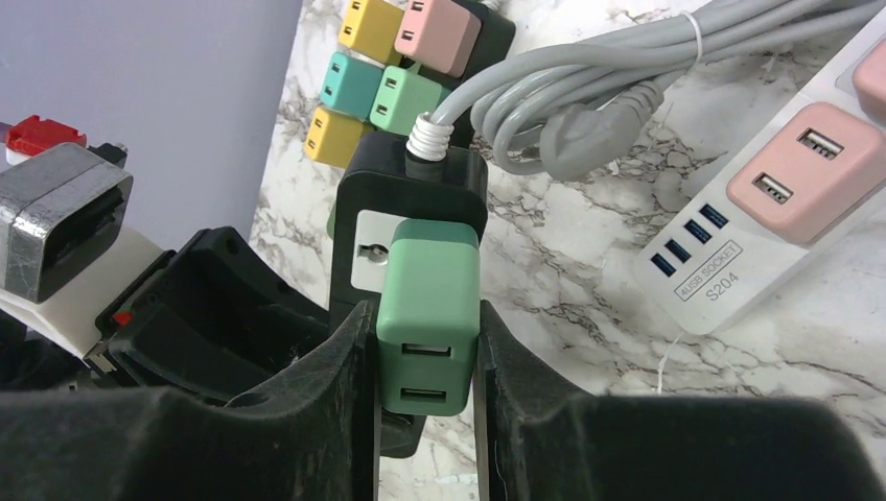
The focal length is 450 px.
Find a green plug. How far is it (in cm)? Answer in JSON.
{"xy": [428, 308], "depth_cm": 11.3}
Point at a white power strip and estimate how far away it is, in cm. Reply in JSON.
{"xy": [708, 276], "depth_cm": 20.3}
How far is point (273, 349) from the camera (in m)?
0.227
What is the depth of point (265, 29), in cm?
57.5
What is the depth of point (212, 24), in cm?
53.7
